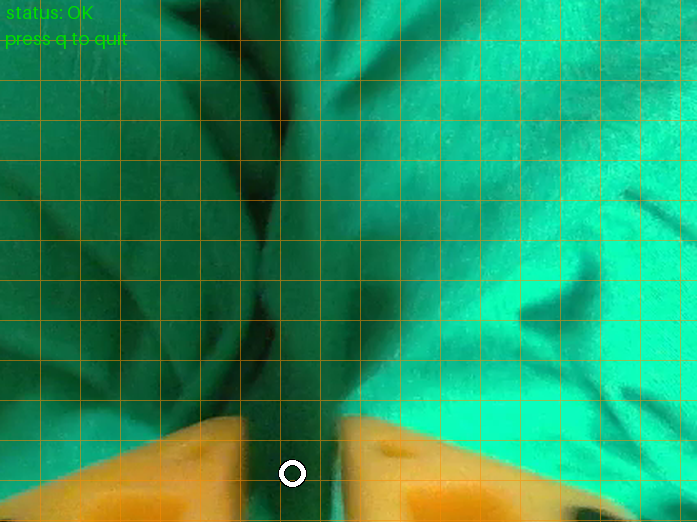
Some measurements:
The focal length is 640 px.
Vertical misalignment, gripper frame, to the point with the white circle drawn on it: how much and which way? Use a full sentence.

In the eye-in-hand camera, the up/down gap between the gripper's aim and the point with the white circle drawn on it is 0.004m down.

